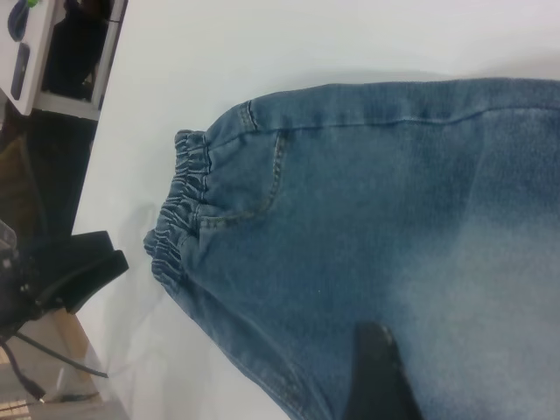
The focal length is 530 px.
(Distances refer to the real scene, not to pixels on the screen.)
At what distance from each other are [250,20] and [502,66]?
244mm

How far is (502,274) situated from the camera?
271 millimetres

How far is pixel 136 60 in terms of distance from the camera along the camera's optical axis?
63.4 cm

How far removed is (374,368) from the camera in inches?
3.95

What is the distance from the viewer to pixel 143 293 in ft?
1.966

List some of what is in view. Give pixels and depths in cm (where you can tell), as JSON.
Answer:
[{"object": "waistband", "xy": [178, 215]}, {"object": "back pocket", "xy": [254, 180]}, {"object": "pants", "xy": [394, 200], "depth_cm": 32.4}]

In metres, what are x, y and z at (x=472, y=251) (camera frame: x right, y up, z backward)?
(0.104, -0.019, -0.284)

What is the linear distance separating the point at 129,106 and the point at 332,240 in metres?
0.386

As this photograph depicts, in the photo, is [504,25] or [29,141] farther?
[29,141]

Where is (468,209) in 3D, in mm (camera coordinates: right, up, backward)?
(104, 3, -289)

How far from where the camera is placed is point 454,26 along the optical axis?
0.324 metres

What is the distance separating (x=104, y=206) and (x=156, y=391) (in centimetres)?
24.5

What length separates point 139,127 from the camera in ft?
2.027

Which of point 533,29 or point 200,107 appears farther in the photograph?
point 200,107

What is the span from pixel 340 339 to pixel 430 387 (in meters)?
0.068

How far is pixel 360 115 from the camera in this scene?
34.9 cm

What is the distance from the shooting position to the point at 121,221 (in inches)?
25.26

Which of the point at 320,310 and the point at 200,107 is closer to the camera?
the point at 320,310
